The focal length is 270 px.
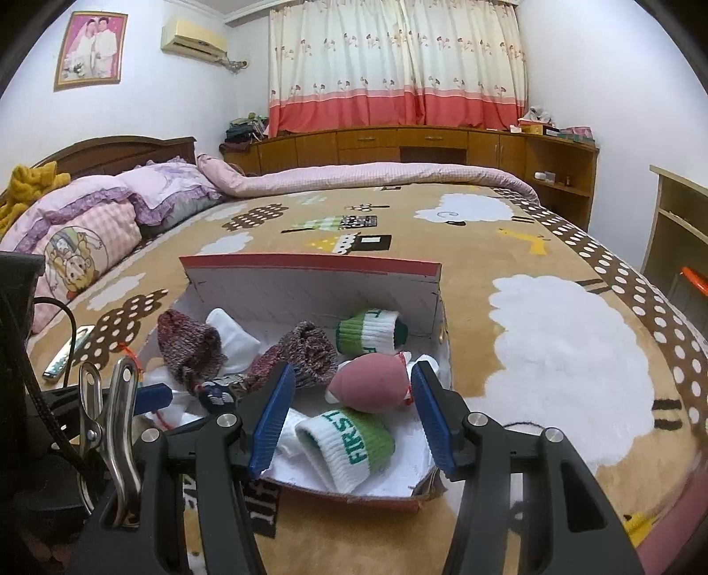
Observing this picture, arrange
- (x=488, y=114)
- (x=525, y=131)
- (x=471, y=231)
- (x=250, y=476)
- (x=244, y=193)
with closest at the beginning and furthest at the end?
1. (x=250, y=476)
2. (x=471, y=231)
3. (x=244, y=193)
4. (x=525, y=131)
5. (x=488, y=114)

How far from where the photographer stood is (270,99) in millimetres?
2082

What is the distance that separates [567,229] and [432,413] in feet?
2.416

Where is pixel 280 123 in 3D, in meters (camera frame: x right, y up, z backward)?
(-0.726, 1.704, -2.202)

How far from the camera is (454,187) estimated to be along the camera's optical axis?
3.117 feet

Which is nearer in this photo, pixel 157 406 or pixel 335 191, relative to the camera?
pixel 157 406

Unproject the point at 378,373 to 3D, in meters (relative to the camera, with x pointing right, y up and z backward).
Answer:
(0.014, -0.045, -0.157)

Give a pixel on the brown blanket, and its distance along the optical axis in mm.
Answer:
(553, 345), 230 mm

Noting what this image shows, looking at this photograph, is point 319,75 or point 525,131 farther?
point 319,75

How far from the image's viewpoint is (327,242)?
0.554 m

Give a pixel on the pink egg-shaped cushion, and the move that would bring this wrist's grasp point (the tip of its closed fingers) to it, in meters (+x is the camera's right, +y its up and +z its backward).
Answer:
(371, 383), offset (0.009, -0.014, -0.027)

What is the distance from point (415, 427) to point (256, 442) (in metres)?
0.151

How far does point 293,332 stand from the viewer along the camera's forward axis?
0.668 ft

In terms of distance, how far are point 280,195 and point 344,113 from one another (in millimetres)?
1725

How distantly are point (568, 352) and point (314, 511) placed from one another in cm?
27.9

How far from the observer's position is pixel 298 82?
6.633 feet

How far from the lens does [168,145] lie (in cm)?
146.1

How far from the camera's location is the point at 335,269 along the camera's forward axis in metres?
0.228

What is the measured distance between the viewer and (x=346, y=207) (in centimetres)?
78.2
